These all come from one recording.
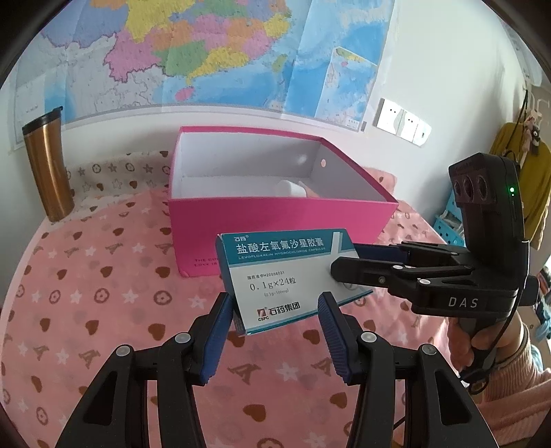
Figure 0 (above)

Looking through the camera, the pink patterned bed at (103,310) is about 163 mm away.
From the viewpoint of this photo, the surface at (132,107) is 271 mm away.
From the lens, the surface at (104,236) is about 235 mm away.
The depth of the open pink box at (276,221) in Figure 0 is 213 mm.
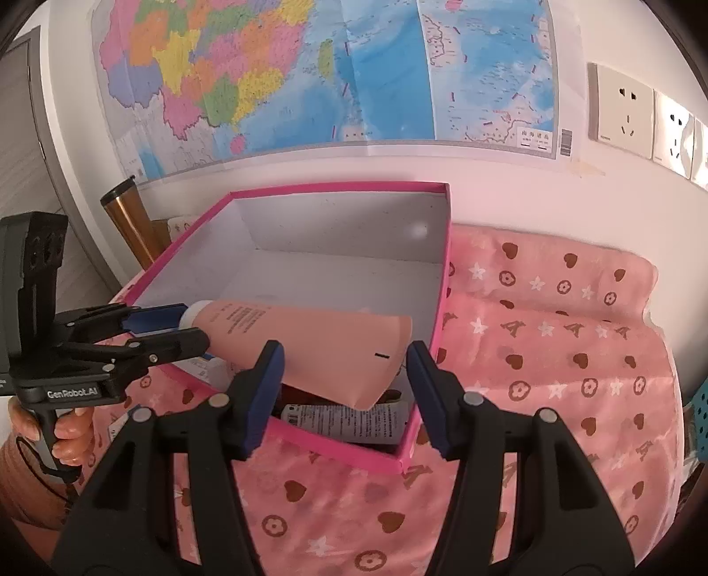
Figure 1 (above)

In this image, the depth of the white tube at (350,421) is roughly 174 mm.
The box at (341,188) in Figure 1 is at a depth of 290 mm.
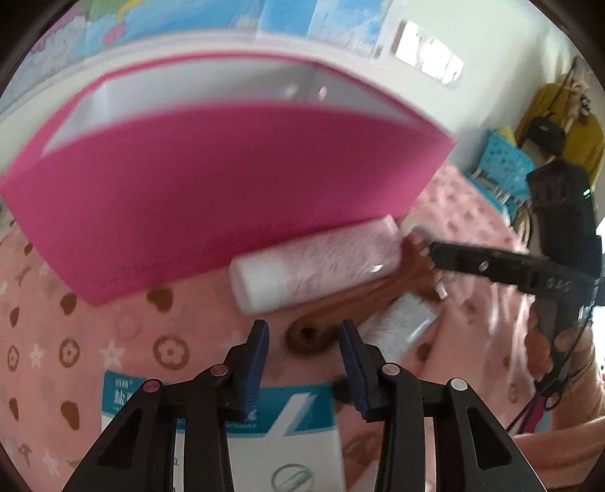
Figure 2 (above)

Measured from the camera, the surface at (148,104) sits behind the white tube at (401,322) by 48 mm.
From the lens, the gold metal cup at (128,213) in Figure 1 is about 385 mm away.
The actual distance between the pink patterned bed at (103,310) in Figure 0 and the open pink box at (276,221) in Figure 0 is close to 213 mm.
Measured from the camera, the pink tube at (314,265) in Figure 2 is 132 mm away.
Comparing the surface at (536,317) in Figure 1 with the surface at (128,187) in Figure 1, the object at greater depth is the surface at (128,187) in Figure 1.
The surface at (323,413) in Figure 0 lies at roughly 144 mm from the camera.
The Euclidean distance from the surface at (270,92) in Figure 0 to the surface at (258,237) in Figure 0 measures 353 mm.
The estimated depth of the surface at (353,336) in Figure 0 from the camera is 78 mm.
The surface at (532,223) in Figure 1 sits 250 mm from the camera.
